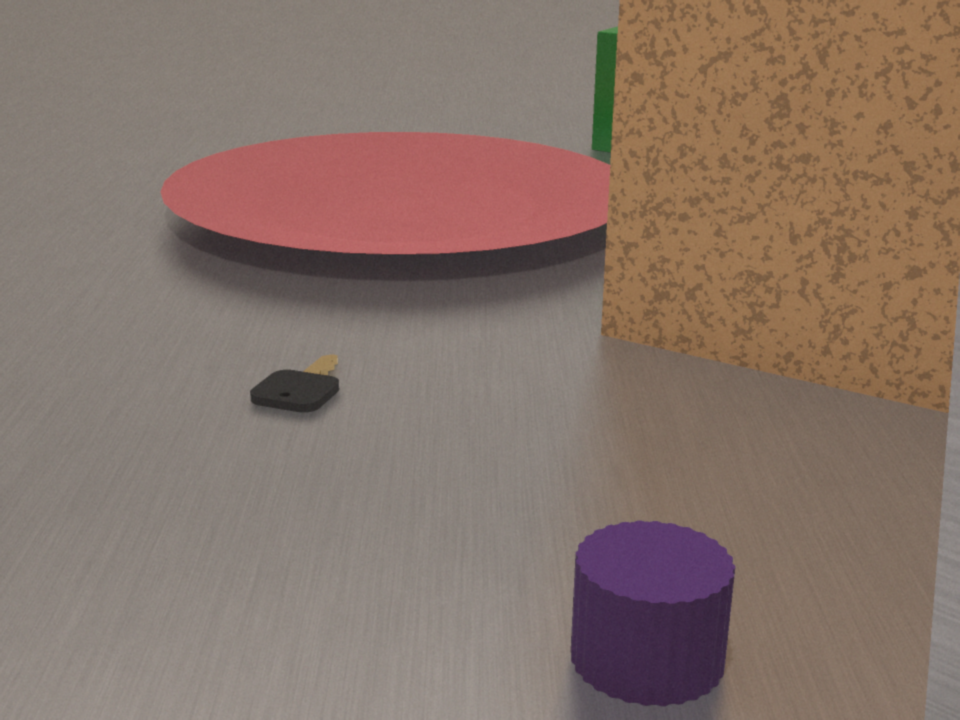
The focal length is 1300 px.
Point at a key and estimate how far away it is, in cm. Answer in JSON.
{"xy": [298, 387], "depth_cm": 48.8}
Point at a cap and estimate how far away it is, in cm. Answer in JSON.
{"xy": [651, 612], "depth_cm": 31.0}
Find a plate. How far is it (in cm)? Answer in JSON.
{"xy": [393, 192], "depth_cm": 74.8}
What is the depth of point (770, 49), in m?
0.477
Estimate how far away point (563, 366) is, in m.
0.521
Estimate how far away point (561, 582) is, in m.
0.372
